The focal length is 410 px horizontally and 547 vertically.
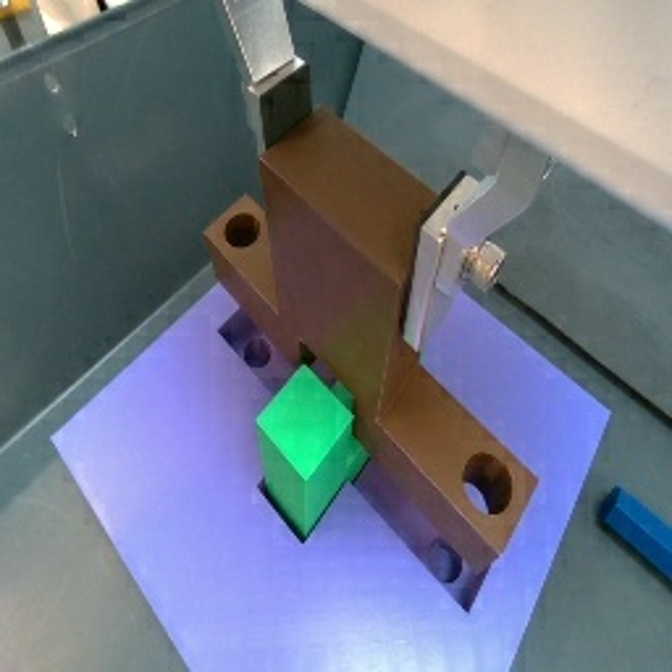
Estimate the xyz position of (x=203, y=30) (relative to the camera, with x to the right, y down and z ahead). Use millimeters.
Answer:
(-88, -162, 287)

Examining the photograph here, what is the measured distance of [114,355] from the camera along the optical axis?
30.8 centimetres

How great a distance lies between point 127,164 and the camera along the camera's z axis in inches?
11.01

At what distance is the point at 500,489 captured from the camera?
0.571 feet

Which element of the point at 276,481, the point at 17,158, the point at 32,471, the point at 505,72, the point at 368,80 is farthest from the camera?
the point at 368,80

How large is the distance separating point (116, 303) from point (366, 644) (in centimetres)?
24.5

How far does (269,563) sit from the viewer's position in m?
0.20

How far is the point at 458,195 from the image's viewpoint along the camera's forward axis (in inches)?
4.36

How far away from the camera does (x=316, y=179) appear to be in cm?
13.3

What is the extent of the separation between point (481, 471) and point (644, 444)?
0.661 ft

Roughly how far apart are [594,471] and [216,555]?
257 millimetres

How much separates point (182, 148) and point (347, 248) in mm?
231

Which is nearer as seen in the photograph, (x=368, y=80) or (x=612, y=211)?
(x=612, y=211)

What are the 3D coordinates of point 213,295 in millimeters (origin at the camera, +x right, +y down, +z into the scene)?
(-76, -20, 270)

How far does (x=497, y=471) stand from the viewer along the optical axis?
0.567ft

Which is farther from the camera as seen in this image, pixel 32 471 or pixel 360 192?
pixel 32 471

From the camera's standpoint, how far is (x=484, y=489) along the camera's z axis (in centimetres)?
18.7

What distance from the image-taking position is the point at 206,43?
0.29 meters

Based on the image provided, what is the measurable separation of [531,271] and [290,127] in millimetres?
267

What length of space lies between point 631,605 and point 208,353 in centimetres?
28.3

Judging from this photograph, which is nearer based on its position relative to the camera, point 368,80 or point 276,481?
point 276,481

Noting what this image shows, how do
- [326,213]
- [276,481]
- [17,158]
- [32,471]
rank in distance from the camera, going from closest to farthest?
[326,213] < [276,481] < [17,158] < [32,471]

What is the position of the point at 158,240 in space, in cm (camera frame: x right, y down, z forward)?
(-13.1, -5.5, 31.5)
